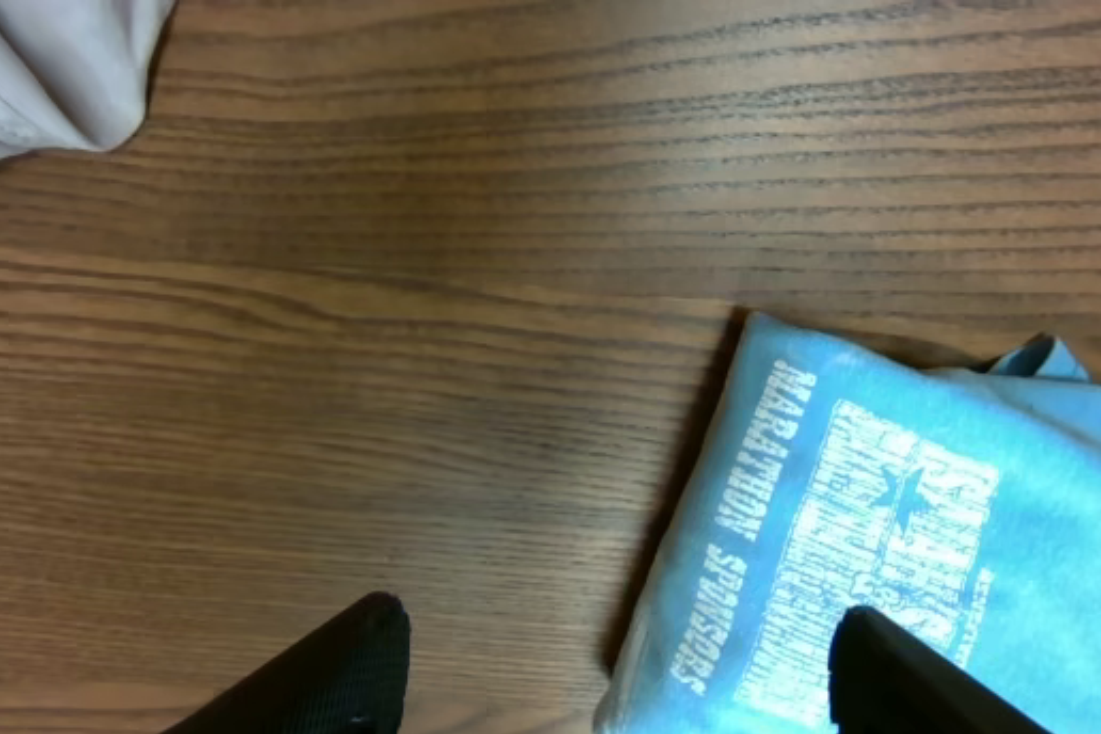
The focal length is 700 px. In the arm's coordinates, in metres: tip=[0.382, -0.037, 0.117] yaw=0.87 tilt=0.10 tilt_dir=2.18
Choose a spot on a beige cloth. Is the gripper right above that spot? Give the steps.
Beige cloth: pixel (41, 56)
Spot straight below the gripper: (612, 355)
Gap right in the image: about -0.135 m
Gap up in the image: about 0.080 m
Image right, in the arm's axes = (cos(yaw), sin(yaw)) = (cos(0.87), sin(0.87)) = (0.645, 0.764)
Image up, in the arm's axes = (-sin(yaw), cos(yaw)) = (-0.764, 0.645)
Move = gap right * image right + gap up * image up = -0.135 * (0.645, 0.764) + 0.080 * (-0.764, 0.645) = (-0.148, -0.052) m
New position = tip + move = (0.382, -0.037) + (-0.148, -0.052) = (0.234, -0.089) m
Length of the move = sqrt((-0.148)^2 + (-0.052)^2) = 0.157 m
Lined up (within 0.02 m)? 0.157 >= 0.02, so no
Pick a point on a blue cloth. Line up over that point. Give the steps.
Blue cloth: pixel (1003, 502)
Spot straight below the gripper: (612, 355)
Gap right in the image: about 0.105 m
Gap up in the image: about -0.027 m
Image right, in the arm's axes = (cos(yaw), sin(yaw)) = (cos(0.87), sin(0.87)) = (0.645, 0.764)
Image up, in the arm's axes = (-sin(yaw), cos(yaw)) = (-0.764, 0.645)
Move = gap right * image right + gap up * image up = 0.105 * (0.645, 0.764) + (-0.027) * (-0.764, 0.645) = (0.088, 0.063) m
New position = tip + move = (0.382, -0.037) + (0.088, 0.063) = (0.470, 0.026) m
Length of the move = sqrt(0.088^2 + 0.063^2) = 0.108 m
Lined up before the move (within 0.02 m)? 0.108 >= 0.02, so no
